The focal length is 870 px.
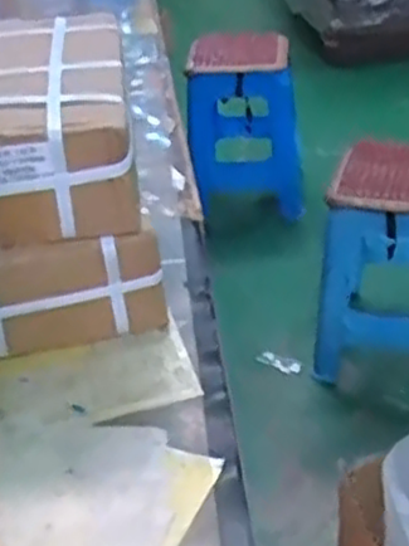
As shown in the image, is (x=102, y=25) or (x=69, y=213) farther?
(x=102, y=25)

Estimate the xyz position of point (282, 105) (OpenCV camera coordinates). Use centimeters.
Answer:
(21.3, -45.6, 236.7)

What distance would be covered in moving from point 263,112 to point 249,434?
0.967 meters

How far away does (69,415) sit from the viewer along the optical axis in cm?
79.1

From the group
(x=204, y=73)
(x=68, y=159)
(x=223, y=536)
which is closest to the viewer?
(x=223, y=536)

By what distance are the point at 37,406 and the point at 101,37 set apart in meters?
0.416

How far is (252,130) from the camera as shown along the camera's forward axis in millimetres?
2455

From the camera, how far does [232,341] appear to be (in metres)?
1.875

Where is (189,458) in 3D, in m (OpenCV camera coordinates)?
(-0.013, 0.158, 0.737)

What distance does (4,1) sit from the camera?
210.2cm

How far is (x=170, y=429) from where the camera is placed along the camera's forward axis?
2.526 feet

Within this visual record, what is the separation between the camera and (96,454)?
2.440 feet

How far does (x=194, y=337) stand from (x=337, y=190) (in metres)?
0.899

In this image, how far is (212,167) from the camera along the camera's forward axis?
2.527 metres

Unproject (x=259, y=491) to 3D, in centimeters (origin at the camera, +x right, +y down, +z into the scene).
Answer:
(11.6, 45.7, 179.9)

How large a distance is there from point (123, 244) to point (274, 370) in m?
1.098

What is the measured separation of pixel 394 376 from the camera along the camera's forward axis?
5.917ft

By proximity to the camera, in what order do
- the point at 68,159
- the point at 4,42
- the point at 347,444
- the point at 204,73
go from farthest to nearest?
the point at 204,73
the point at 347,444
the point at 4,42
the point at 68,159

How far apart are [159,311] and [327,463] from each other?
102.9 cm

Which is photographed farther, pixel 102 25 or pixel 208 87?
pixel 208 87

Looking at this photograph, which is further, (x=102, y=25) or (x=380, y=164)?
(x=380, y=164)

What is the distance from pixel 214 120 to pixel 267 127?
0.510 ft

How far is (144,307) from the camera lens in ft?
2.854
